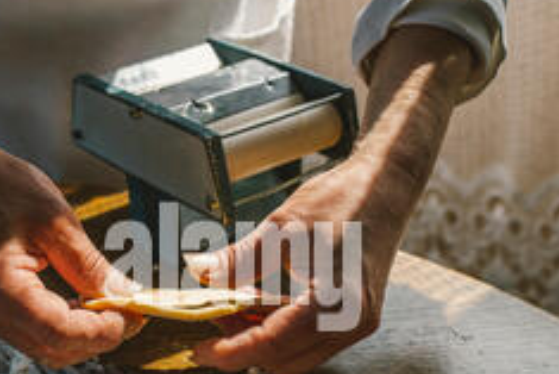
Please compute the straight-line distance between the shirt cuff @ x=441, y=10 and the yellow dough @ x=177, y=303. Answer in mm. 252
I'd like the distance from the camera to the shirt cuff @ x=441, y=10. Answer in mm. 956
Kindly provide the distance between the point at x=132, y=13 and the metal pasta machine @ x=212, y=129. Answer in mm. 196
The yellow dough @ x=177, y=303 is how far from the camera in mm? 873
Which of the point at x=132, y=13 or the point at x=519, y=356 is the shorter distance from the camera? point at x=519, y=356
The metal pasta machine is how far from the camera in mm? 894
Depth of the point at x=15, y=301 from the viewer in mm? 849
